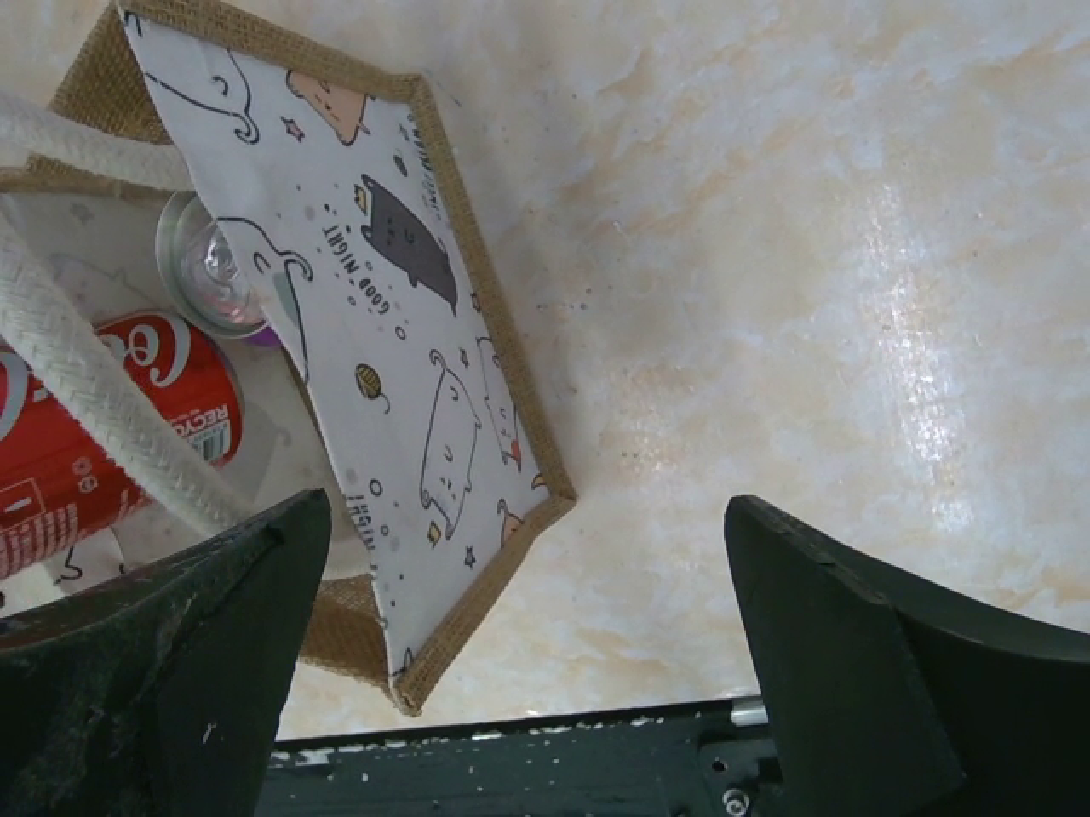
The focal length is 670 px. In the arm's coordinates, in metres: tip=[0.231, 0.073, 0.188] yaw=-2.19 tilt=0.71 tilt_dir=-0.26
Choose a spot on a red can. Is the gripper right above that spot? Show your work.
Red can: at (65, 492)
Where the gripper would land: (640, 380)
Error right in the picture: about -0.150 m
Error up in the picture: about -0.016 m
Picture right, in the arm's axes = (cos(yaw), sin(yaw)) = (cos(-2.19), sin(-2.19)) = (-0.580, -0.814)
Picture up, in the arm's axes = (-sin(yaw), cos(yaw)) = (0.814, -0.580)
Move = error right * picture right + error up * picture up = -0.150 * (-0.580, -0.814) + (-0.016) * (0.814, -0.580) = (0.074, 0.131) m
Target = tip + move = (0.231, 0.073) + (0.074, 0.131) = (0.305, 0.204) m
Length of the move = sqrt(0.074^2 + 0.131^2) = 0.150 m
Lined up (within 0.02 m)? 0.150 >= 0.02, so no
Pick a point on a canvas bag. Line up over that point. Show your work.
Canvas bag: at (104, 94)
Where the gripper would land: (640, 380)
Error right in the picture: about -0.137 m
Error up in the picture: about 0.100 m
Picture right, in the arm's axes = (cos(yaw), sin(yaw)) = (cos(-2.19), sin(-2.19)) = (-0.580, -0.814)
Picture up, in the arm's axes = (-sin(yaw), cos(yaw)) = (0.814, -0.580)
Move = error right * picture right + error up * picture up = -0.137 * (-0.580, -0.814) + 0.100 * (0.814, -0.580) = (0.161, 0.054) m
Target = tip + move = (0.231, 0.073) + (0.161, 0.054) = (0.392, 0.127) m
Length of the move = sqrt(0.161^2 + 0.054^2) = 0.170 m
Lined up before the move (within 0.02 m)? 0.170 >= 0.02, so no
